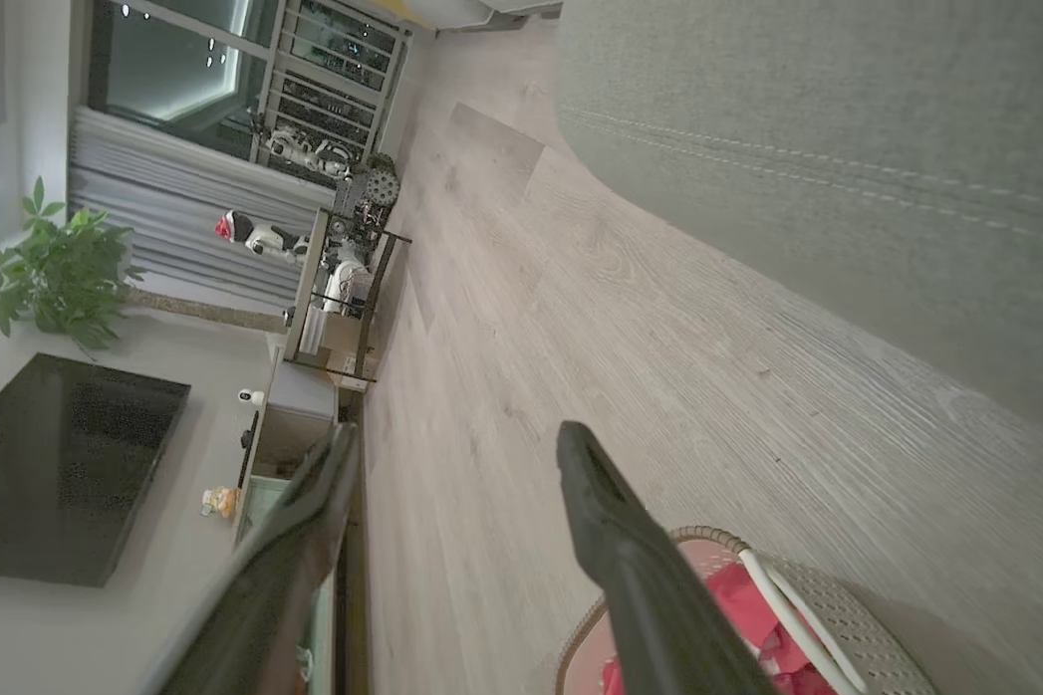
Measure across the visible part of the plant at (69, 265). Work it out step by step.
Real size ≈ 87.4 cm
Edges: (37, 327), (99, 210)
Apparent size = √((99 − 37)² + (327 − 210)²) = 132 px
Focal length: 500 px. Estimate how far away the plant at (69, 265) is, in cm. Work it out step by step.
Depth = focal length × real size / apparent size = 500 × 87.4 / 132 = 331.1 cm
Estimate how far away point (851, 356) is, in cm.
46.6
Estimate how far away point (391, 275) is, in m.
2.774
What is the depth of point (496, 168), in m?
1.532
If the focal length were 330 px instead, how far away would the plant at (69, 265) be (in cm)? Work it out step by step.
Depth = focal length × real size / apparent size = 330 × 87.4 / 132 = 218.5 cm
